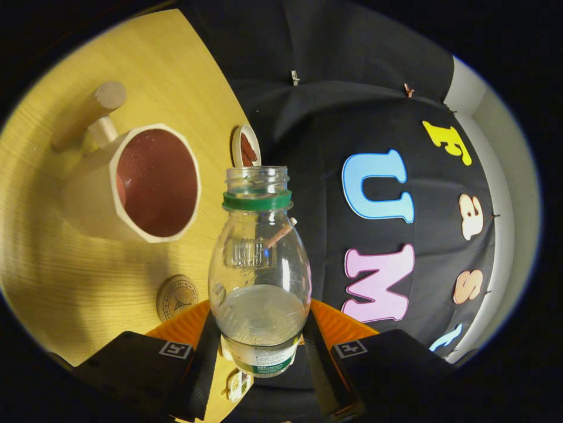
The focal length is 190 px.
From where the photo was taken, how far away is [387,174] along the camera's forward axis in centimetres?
67.6

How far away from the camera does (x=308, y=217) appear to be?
2.181ft

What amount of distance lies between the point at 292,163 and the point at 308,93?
47.6 cm

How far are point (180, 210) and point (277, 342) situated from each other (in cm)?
11.5

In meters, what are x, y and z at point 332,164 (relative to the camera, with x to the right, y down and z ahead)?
(0.201, -0.209, 0.708)

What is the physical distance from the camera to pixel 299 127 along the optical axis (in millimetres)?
784

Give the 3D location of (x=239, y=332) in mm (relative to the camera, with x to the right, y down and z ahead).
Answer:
(-22, 80, 89)

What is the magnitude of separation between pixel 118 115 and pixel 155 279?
218mm

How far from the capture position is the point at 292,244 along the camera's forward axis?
96 mm

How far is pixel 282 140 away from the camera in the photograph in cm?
78.1

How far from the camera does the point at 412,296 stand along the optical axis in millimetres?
553

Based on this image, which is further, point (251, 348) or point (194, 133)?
point (194, 133)

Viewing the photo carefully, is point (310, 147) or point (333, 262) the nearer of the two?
point (333, 262)

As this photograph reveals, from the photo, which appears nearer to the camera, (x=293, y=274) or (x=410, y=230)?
(x=293, y=274)

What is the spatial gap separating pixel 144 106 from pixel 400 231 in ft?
2.64

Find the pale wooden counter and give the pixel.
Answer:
(59, 277)

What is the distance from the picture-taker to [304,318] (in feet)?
0.33

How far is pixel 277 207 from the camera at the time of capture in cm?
8.9
